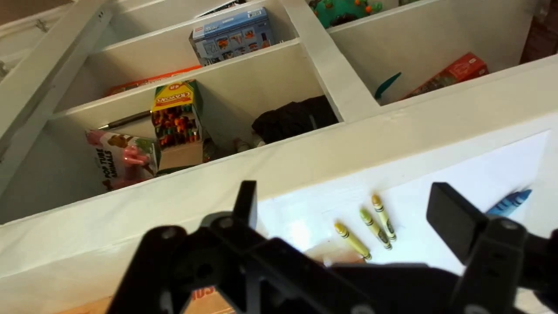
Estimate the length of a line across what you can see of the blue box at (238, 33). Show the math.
Real size ≈ 19.7 cm
Edge pixels: (193, 48), (270, 24)
Size in the image = sqrt((270 - 193)^2 + (48 - 24)^2) = 81 px
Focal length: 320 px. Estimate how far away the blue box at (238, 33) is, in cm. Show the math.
Depth = focal length * real size / size in the image = 320 * 19.7 / 81 = 77.8 cm
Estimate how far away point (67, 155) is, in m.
0.66
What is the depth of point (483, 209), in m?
0.34
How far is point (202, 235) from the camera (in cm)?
11.5
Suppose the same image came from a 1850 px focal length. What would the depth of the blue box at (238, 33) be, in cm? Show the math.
Depth = focal length * real size / size in the image = 1850 * 19.7 / 81 = 449.9 cm
